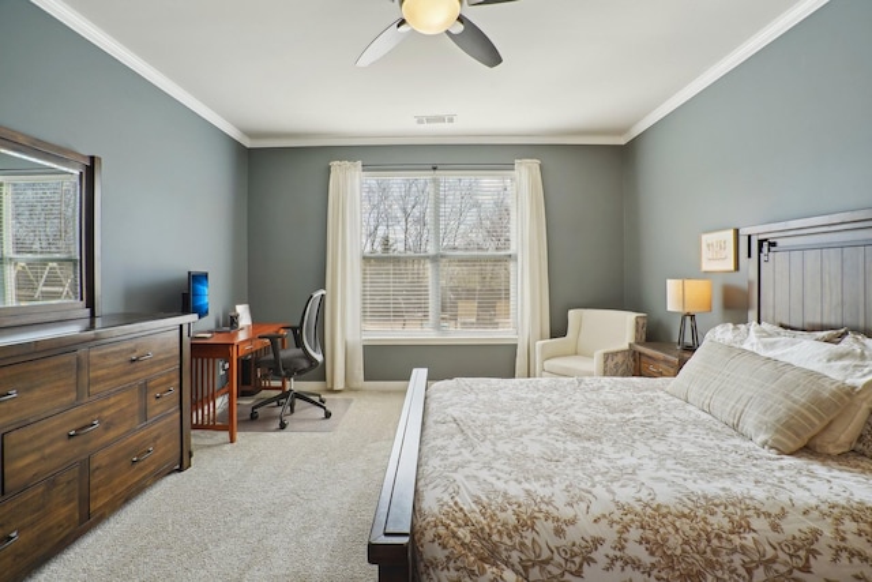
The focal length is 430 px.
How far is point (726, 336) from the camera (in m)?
2.49
